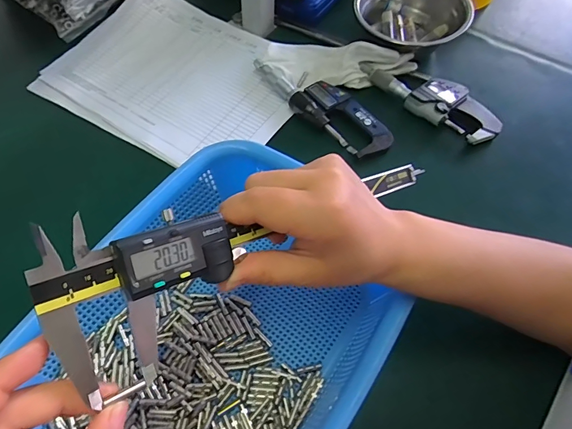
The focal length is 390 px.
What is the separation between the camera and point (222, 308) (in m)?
0.336

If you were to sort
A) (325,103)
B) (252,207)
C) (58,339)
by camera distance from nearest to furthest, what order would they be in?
(58,339), (252,207), (325,103)

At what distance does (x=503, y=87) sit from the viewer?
0.463m

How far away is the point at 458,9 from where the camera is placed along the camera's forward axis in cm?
46.8

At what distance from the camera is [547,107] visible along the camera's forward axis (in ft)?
1.503

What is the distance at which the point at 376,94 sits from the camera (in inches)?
18.31

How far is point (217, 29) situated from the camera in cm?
50.7

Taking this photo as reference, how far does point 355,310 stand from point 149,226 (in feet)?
0.616

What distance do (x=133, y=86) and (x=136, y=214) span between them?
22.6 cm

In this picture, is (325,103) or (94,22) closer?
(325,103)

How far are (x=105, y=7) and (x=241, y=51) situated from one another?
0.199 m

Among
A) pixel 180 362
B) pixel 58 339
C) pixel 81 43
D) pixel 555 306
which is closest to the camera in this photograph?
pixel 58 339

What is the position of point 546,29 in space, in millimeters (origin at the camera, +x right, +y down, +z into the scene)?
(319, -229, 530)

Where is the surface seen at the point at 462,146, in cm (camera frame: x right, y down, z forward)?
(17.9, -7.0, 43.1)

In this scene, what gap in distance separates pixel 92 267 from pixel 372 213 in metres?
0.153

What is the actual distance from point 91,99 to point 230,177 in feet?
0.745

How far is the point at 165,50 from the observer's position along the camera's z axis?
0.495 metres

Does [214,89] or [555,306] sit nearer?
[555,306]

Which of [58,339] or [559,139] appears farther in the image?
[559,139]

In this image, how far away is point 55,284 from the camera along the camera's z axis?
0.519 ft

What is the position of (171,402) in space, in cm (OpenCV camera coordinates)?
(-8.8, 14.4, 29.4)

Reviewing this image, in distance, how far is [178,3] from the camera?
517mm

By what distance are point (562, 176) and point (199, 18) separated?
1.495 ft
